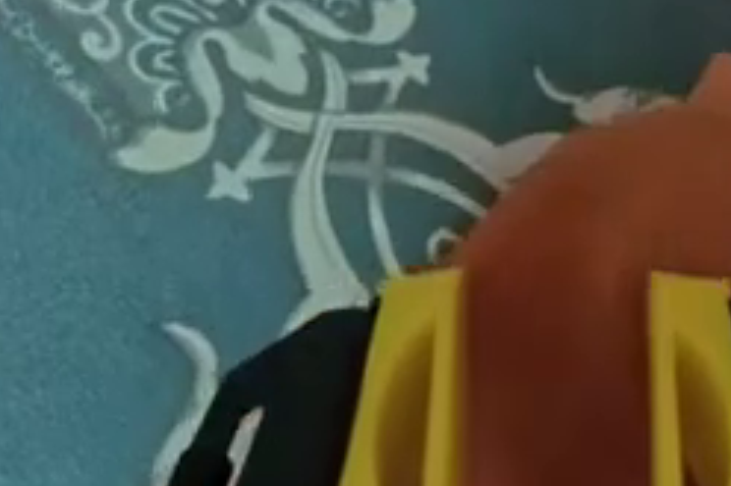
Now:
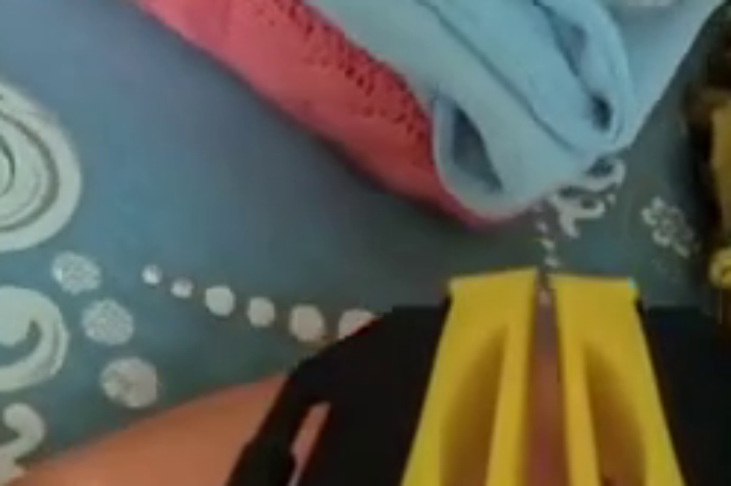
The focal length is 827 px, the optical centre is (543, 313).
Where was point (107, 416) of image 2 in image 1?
out of view
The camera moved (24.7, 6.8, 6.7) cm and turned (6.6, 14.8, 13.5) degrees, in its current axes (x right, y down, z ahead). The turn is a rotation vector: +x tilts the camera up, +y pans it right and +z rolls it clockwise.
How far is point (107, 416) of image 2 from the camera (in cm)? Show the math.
Match in image 1: out of view, so can't triangulate
Depth by eye ≈ 31.6 cm
